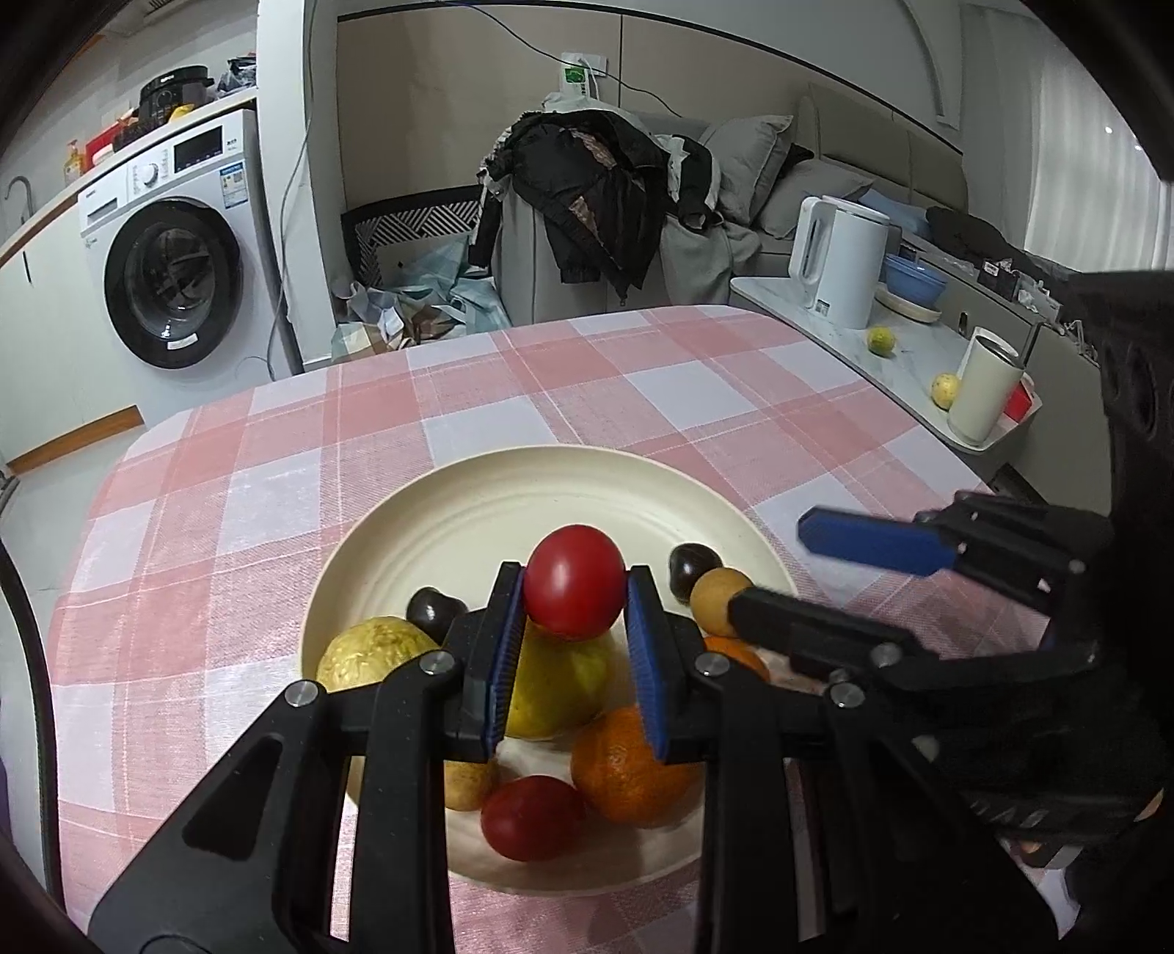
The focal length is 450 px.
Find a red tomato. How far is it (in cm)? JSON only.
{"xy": [577, 574], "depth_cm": 10.8}
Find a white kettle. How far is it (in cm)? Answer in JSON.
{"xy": [837, 256], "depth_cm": 62.7}
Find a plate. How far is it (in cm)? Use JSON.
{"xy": [446, 531], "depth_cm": 20.7}
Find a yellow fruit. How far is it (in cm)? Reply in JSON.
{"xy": [560, 684], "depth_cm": 12.1}
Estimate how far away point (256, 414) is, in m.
0.296
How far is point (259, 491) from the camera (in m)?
0.234
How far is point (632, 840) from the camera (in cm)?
11.0
